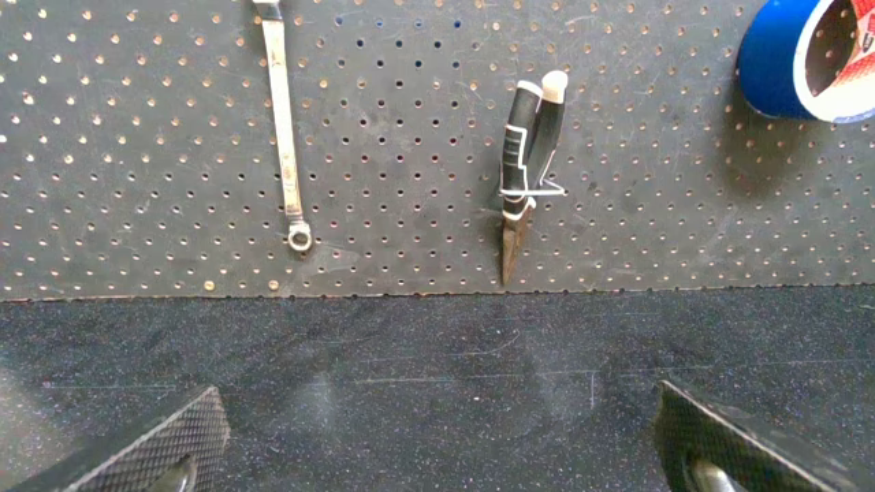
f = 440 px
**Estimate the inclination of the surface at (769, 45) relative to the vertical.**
approximately 5°

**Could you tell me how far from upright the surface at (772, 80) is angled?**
approximately 25°

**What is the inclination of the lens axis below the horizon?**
approximately 31°

